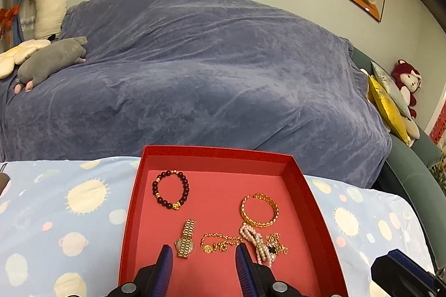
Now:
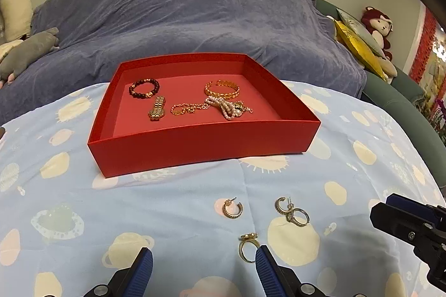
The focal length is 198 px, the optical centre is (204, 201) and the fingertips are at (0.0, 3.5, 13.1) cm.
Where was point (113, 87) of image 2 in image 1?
[137, 188]
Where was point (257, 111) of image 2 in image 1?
[291, 251]
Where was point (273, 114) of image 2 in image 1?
[307, 257]
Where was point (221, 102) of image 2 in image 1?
[257, 242]
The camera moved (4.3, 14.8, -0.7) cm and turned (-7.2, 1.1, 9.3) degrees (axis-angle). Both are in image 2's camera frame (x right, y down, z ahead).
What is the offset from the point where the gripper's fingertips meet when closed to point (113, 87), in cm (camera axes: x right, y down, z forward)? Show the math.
Same point in image 1: (137, 188)
Lens distortion: too large to triangulate
Depth ~ 22.7 cm
Right of the camera ~ -13.2 cm
Down from the camera ~ -16.5 cm
From the fingertips = (right, down, depth) - fingertips = (-13.2, -16.5, 22.7) - (0.0, 3.5, 13.1) = (-13.2, -20.0, 9.6) cm
Is that point where the fingertips would close? no
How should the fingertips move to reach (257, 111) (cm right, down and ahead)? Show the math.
Same point in image 1: (291, 251)
Lens distortion: too large to triangulate
Depth ~ 26.3 cm
Right of the camera ~ 7.7 cm
Down from the camera ~ -13.3 cm
From the fingertips = (right, down, depth) - fingertips = (7.7, -13.3, 26.3) - (0.0, 3.5, 13.1) = (7.7, -16.8, 13.2) cm
Is that point where the fingertips would close? no
